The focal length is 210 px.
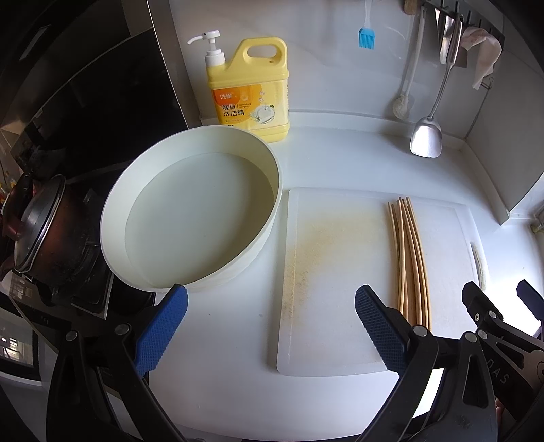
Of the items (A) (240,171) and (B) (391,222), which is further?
(A) (240,171)

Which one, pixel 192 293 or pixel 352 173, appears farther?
pixel 352 173

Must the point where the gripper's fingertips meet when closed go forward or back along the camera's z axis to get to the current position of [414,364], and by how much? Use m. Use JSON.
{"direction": "back", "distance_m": 0.084}

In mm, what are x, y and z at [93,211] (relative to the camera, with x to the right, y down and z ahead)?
(-357, -32, 304)

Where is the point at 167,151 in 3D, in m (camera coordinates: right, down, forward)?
(-0.197, -0.144, 0.337)

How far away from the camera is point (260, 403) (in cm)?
18.8

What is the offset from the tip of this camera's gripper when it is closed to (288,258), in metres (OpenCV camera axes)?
(0.021, 0.005, 0.142)

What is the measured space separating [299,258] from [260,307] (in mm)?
80

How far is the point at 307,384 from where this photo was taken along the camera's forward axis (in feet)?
0.646

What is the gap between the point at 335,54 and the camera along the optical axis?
0.286 metres

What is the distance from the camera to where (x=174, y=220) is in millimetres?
299

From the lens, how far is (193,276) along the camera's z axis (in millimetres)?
254

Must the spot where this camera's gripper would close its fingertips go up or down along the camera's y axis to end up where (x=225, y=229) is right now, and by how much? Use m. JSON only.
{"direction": "up", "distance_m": 0.033}

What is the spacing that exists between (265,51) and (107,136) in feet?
1.313

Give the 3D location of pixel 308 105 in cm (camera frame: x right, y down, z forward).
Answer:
(7.9, -26.8, 39.8)

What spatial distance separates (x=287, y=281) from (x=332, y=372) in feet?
0.428

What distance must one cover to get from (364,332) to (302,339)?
0.258ft

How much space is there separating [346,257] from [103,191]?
22.00 inches

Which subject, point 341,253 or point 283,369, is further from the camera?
point 341,253

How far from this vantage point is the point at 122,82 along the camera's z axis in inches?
9.54

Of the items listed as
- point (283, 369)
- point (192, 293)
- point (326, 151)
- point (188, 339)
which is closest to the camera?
point (283, 369)

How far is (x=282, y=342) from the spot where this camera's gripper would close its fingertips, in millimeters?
137

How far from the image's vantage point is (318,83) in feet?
1.145

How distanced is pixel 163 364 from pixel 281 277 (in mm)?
212

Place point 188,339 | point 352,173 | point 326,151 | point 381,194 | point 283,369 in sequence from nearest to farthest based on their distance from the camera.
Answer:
point 283,369
point 188,339
point 381,194
point 352,173
point 326,151

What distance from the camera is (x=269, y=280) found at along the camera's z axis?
269 mm

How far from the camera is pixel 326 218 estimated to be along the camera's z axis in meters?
0.299
